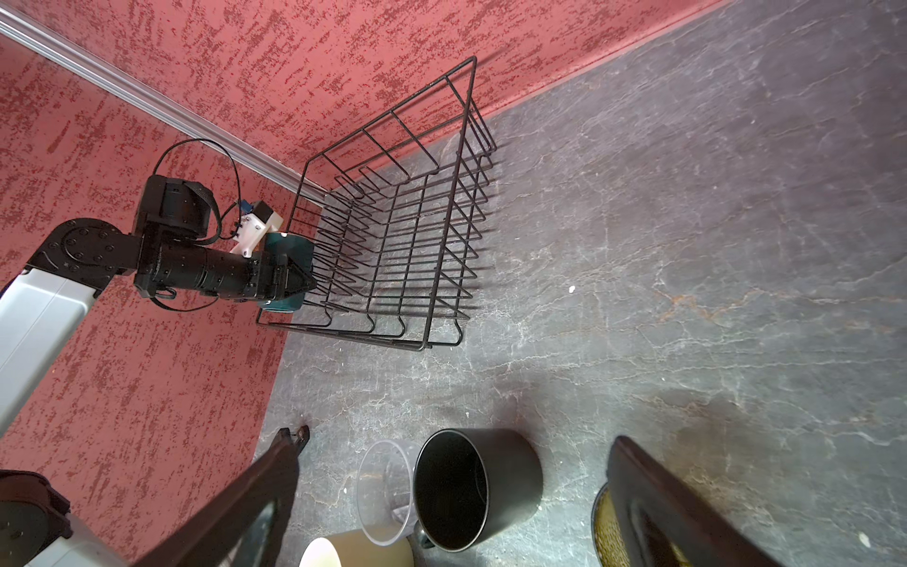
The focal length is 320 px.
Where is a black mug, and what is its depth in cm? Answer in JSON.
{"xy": [464, 487], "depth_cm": 32.6}
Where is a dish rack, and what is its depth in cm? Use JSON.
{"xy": [398, 184], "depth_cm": 61.3}
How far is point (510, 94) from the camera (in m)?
0.498
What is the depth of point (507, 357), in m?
0.370
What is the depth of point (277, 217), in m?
0.518
